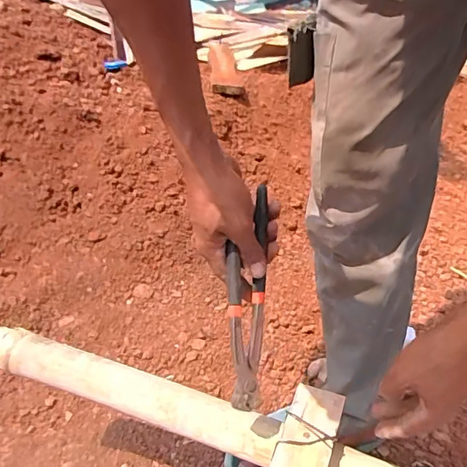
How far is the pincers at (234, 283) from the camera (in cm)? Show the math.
Edges: (259, 185), (247, 411)
Real size ≈ 23.6 cm
Apparent size = sqrt((259 - 247)^2 + (411 - 185)^2) = 226 px
Focal length ≈ 470 px
Depth = focal length * real size / apparent size = 470 * 23.6 / 226 = 49.1 cm
